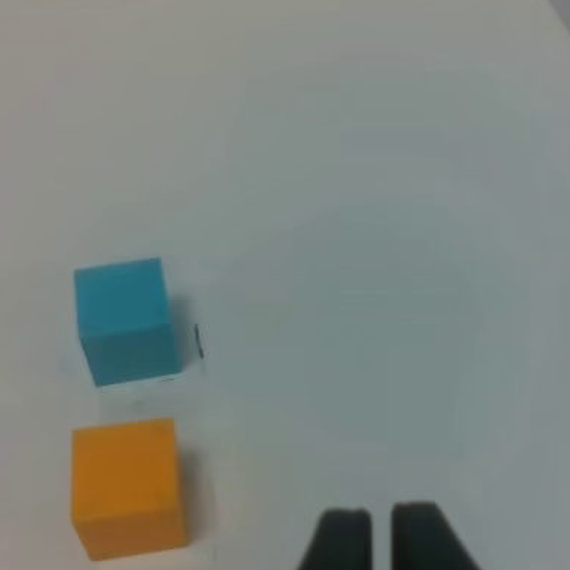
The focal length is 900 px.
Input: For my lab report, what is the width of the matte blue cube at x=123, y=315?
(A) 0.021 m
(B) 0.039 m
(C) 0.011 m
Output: B
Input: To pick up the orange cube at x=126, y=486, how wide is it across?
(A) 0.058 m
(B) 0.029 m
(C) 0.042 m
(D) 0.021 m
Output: C
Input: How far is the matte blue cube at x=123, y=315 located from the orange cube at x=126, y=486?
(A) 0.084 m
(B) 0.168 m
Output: A
